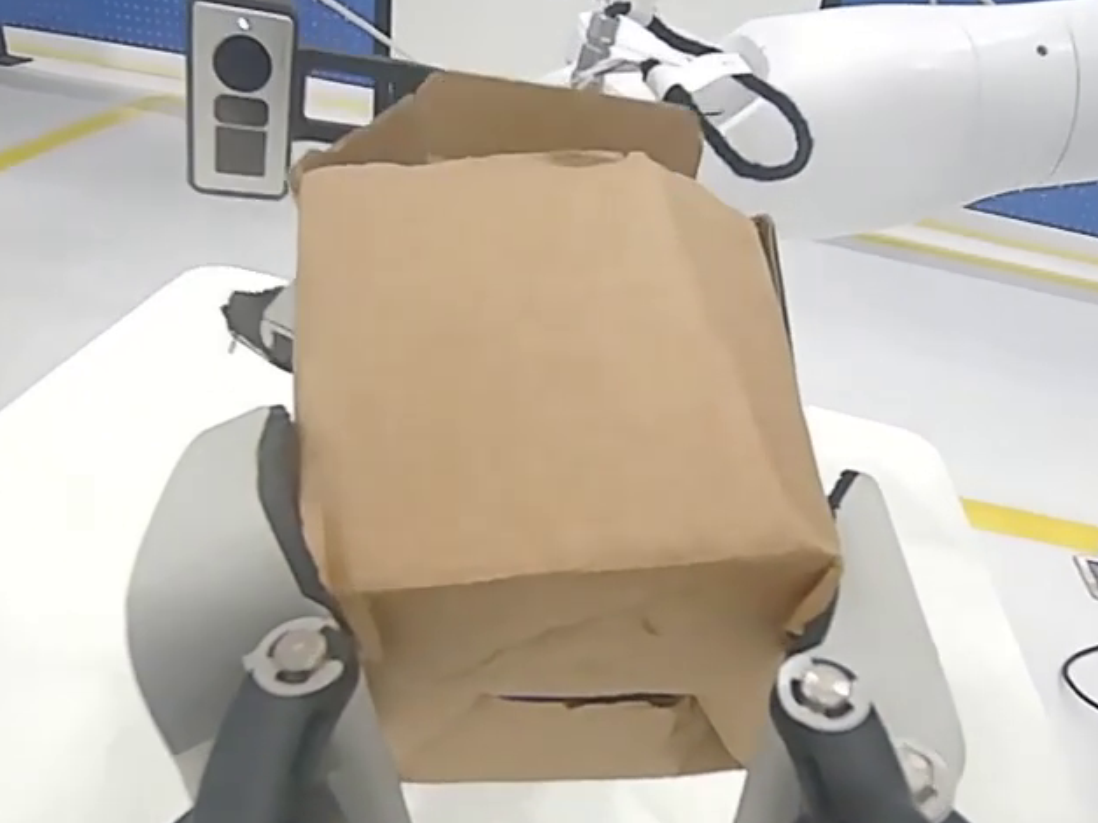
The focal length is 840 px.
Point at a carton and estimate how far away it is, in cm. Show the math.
Position in the image: (543, 389)
Edges: (302, 482), (813, 451)
Apparent span = sqrt((813 - 302)^2 + (482 - 451)^2) = 512 px
True span: about 6.7 cm
Distance from the camera = focal length * true span / apparent span = 840 * 6.7 / 512 = 11.0 cm
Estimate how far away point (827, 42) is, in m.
0.311
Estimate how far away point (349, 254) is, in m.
0.124
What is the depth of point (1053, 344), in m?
2.358
